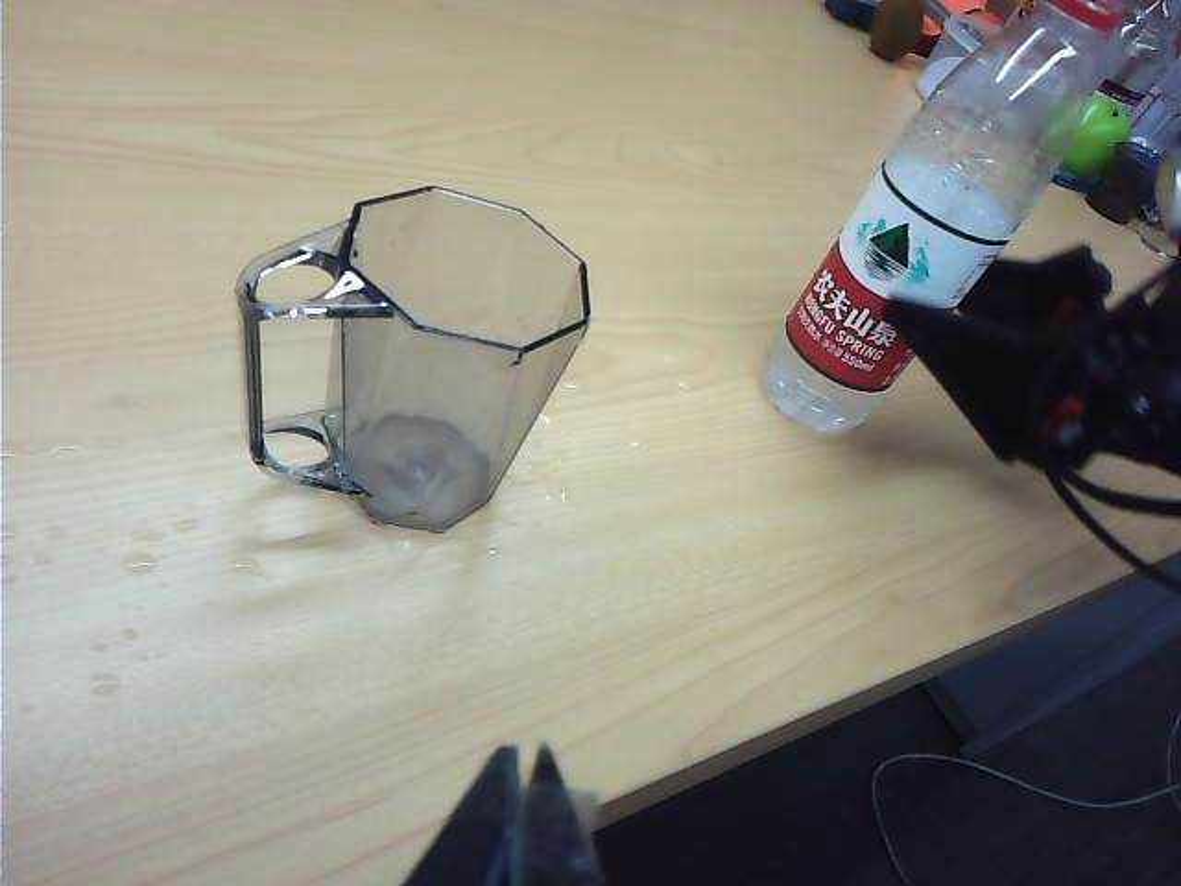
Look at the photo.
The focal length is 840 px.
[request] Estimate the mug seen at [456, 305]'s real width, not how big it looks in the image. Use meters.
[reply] The true width of the mug seen at [456, 305] is 0.096 m.
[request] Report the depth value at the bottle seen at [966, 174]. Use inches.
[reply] The camera sees the bottle seen at [966, 174] at a depth of 13.4 in.
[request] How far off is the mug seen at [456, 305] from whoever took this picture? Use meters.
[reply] The mug seen at [456, 305] lies at roughly 0.301 m from the camera.
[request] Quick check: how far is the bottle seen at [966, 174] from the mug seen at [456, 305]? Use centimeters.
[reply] The distance of the bottle seen at [966, 174] from the mug seen at [456, 305] is about 21.2 cm.
